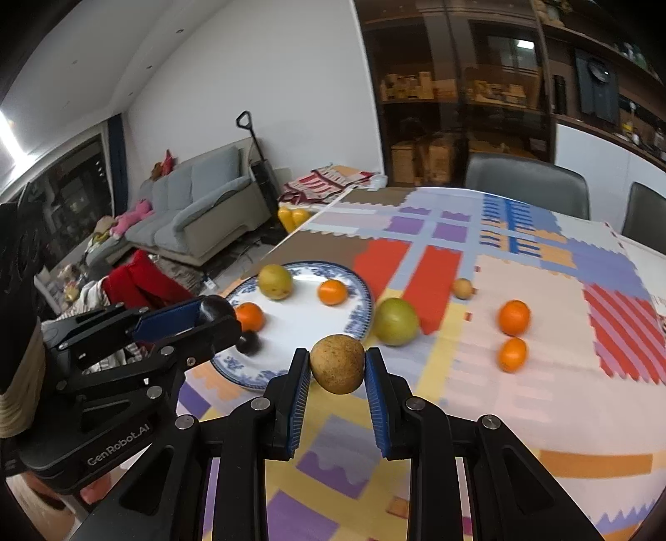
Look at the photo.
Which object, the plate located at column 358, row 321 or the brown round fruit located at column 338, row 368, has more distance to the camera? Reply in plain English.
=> The plate is the more distant one.
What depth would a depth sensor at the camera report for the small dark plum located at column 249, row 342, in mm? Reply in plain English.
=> The depth is 269 mm.
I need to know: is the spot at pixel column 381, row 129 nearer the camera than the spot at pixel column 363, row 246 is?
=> No
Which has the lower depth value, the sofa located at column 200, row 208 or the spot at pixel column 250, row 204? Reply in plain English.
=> The sofa located at column 200, row 208 is closer.
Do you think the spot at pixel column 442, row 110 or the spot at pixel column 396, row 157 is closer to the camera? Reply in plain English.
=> The spot at pixel column 442, row 110 is in front.
